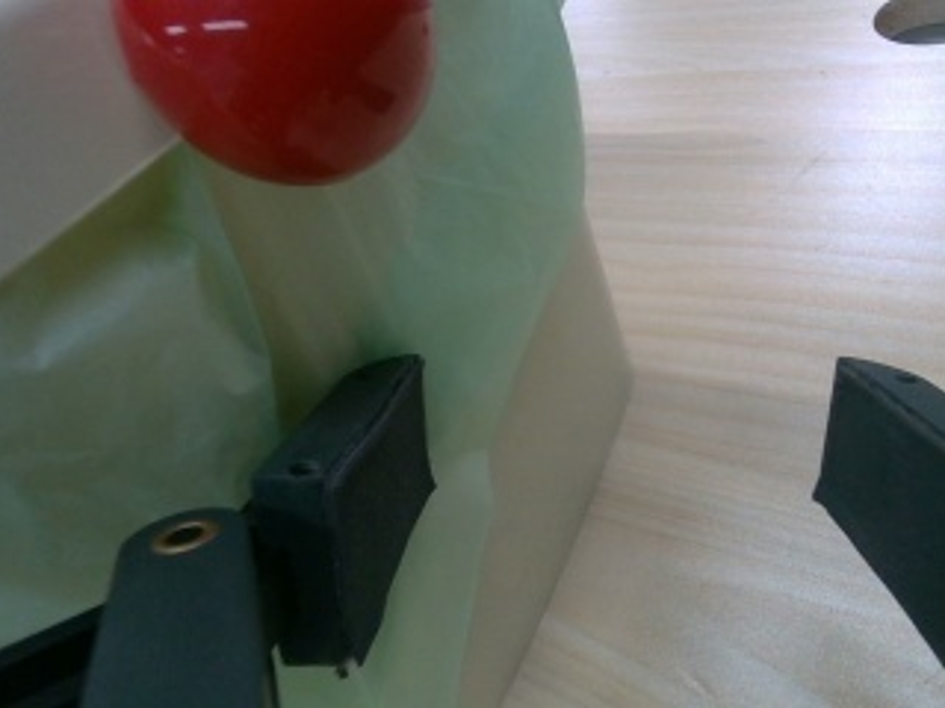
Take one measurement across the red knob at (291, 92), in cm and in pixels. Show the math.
Actual size ≈ 2.7 cm
Edges: (146, 92), (426, 92)
Apparent size = 426 − 146 = 280 px
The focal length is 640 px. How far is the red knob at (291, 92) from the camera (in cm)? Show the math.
Distance = focal length × actual size ÷ apparent size = 640 × 2.7 ÷ 280 = 6.2 cm
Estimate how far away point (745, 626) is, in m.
0.145
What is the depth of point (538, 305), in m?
0.123
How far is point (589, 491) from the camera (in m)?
0.175
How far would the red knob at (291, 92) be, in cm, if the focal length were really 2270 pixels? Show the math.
Distance = focal length × actual size ÷ apparent size = 2270 × 2.7 ÷ 280 = 21.9 cm
